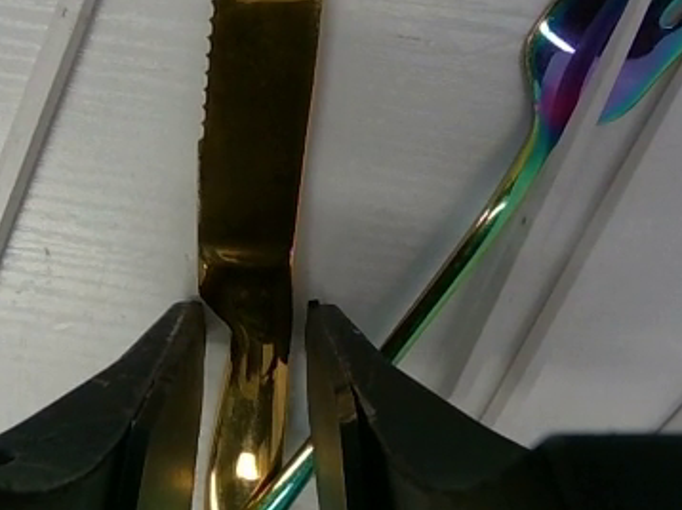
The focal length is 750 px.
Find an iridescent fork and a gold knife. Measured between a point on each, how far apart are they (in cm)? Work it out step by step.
Iridescent fork: at (570, 50), depth ≈ 12.5 cm
Gold knife: at (269, 46), depth ≈ 12.6 cm
Gap across the image ≈ 5.0 cm
Depth gap = 12.6 − 12.5 = 0.1 cm
Total distance = √(gap across the image² + depth gap²) = √(5.0² + 0.1²) = 5.0 cm
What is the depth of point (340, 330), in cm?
12.2
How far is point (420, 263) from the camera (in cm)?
14.4
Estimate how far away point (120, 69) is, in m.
0.131
